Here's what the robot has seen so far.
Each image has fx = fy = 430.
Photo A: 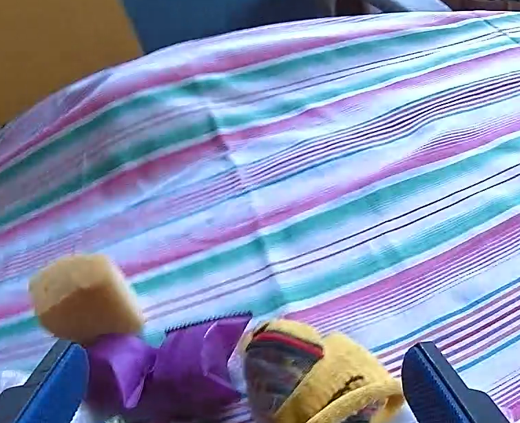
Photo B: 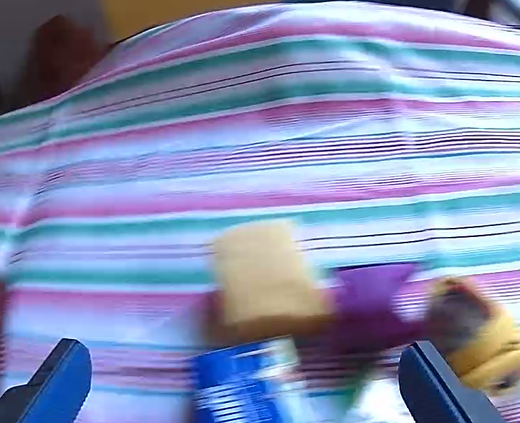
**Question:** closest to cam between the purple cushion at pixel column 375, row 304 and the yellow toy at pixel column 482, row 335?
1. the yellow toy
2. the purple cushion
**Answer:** 1

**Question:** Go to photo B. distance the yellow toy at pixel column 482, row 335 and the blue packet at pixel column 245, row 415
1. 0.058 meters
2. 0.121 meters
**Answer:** 2

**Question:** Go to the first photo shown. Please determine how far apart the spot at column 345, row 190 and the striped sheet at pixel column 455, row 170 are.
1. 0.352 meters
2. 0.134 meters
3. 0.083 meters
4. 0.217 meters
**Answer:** 3

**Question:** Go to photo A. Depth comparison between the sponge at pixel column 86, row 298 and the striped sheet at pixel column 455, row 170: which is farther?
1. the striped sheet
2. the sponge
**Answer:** 1

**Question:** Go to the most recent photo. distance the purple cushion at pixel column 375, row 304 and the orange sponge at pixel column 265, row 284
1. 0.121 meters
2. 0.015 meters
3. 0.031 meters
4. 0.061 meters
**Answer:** 4

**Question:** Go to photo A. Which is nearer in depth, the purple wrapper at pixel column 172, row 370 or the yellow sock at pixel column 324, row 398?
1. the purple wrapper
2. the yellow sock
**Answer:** 2

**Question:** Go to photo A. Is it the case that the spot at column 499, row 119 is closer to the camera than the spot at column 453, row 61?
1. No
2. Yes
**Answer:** 2

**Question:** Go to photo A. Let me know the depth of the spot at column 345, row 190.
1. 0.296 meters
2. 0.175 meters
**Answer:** 1

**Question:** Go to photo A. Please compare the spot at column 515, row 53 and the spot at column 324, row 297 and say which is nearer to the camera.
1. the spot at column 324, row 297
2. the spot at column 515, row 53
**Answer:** 1

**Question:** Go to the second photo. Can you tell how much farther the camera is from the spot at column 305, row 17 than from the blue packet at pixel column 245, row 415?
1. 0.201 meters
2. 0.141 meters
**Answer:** 1

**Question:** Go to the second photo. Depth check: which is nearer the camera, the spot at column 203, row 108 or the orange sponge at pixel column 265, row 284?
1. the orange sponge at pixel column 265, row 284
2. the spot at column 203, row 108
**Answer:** 1

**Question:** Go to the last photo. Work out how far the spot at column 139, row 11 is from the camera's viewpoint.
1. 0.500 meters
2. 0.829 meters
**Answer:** 2

